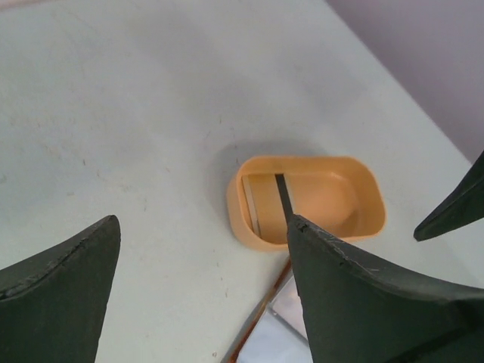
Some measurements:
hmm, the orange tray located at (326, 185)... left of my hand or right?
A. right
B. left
A.
